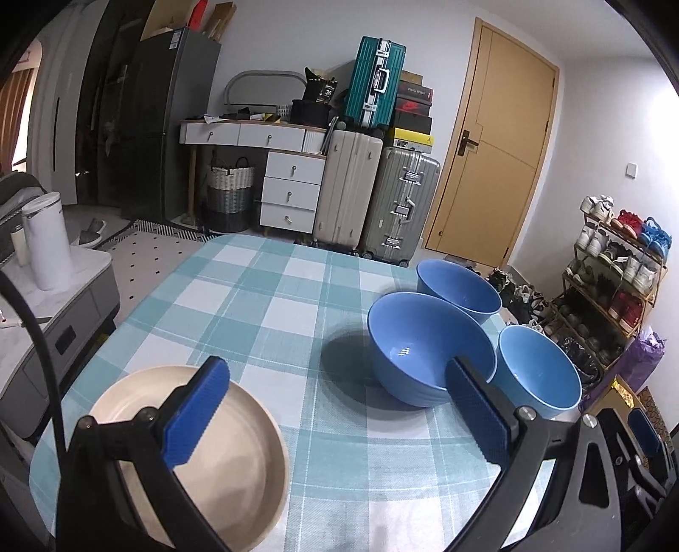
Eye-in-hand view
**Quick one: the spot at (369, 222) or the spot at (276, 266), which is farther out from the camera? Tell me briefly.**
The spot at (369, 222) is further away.

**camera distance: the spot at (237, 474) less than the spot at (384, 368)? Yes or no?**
yes

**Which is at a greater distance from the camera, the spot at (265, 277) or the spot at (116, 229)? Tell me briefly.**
I think the spot at (116, 229).

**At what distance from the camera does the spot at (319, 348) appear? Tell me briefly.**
About 347 mm from the camera.

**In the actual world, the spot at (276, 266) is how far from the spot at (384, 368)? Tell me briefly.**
roughly 328 mm

